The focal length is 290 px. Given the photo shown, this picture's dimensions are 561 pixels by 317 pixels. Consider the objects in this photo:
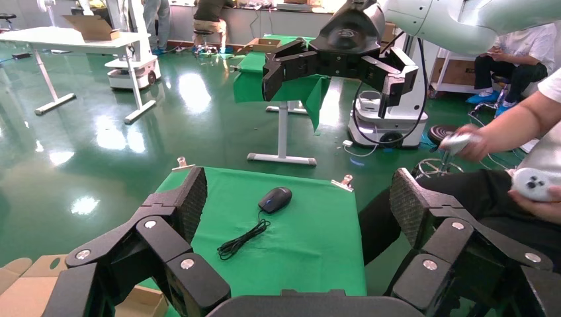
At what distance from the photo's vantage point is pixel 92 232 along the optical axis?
5.294 feet

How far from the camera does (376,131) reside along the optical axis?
7.529ft

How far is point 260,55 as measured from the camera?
2016 millimetres
